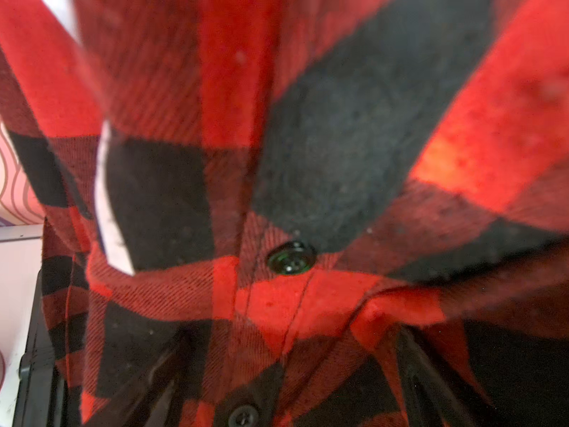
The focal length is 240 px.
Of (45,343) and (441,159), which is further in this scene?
(45,343)

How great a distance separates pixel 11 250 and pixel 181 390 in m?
0.409

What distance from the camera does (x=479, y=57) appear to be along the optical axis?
0.044m

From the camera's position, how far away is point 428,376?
0.074 metres

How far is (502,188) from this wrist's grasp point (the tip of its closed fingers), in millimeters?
85

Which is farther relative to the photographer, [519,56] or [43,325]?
[43,325]

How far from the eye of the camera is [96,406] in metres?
0.091

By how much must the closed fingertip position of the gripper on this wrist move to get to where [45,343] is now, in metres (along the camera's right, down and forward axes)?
(-0.250, 0.079, 0.155)

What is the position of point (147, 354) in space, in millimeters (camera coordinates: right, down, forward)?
(-50, 48, 88)

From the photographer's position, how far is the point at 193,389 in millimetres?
95

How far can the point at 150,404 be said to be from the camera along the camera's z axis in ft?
0.231

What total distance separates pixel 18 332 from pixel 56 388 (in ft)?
0.303

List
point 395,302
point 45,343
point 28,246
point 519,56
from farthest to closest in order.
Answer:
point 28,246
point 45,343
point 395,302
point 519,56

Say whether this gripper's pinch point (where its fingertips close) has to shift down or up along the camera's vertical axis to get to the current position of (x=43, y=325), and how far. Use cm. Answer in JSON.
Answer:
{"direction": "down", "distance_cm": 6.4}

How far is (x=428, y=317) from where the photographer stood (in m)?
0.080

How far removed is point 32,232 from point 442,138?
50.9 centimetres

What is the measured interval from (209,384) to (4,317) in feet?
1.177

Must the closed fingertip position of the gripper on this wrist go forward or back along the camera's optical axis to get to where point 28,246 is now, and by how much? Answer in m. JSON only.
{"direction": "forward", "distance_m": 0.239}

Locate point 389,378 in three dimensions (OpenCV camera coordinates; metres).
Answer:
(0.041, 0.060, 0.094)

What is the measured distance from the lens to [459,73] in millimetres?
45

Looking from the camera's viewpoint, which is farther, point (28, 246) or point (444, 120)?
point (28, 246)

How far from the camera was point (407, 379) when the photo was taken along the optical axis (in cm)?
8.7

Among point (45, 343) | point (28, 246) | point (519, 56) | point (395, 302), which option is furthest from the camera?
point (28, 246)

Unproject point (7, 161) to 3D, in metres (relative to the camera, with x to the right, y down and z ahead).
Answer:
(-0.345, -0.061, 0.295)

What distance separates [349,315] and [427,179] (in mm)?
55

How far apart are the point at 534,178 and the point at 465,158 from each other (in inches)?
0.63

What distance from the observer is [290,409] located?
10.6 centimetres
